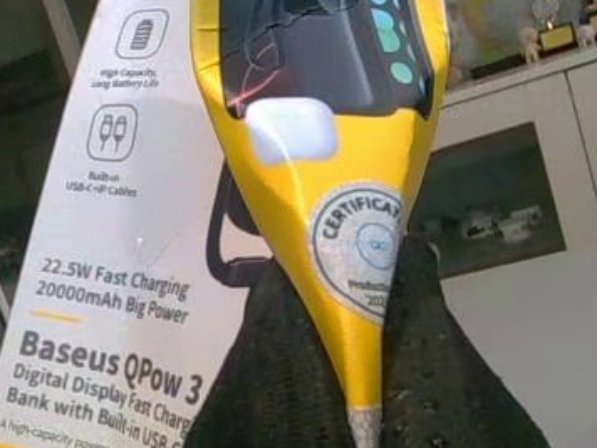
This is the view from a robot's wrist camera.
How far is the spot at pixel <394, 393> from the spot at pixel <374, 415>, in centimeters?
0.4 cm.
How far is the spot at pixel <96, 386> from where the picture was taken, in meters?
0.129 m.
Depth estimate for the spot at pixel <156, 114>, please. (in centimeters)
13.7 cm.
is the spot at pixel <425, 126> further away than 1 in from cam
Yes.
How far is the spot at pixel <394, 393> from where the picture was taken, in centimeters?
6.4 cm.
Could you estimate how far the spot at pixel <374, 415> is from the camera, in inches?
2.6 in.
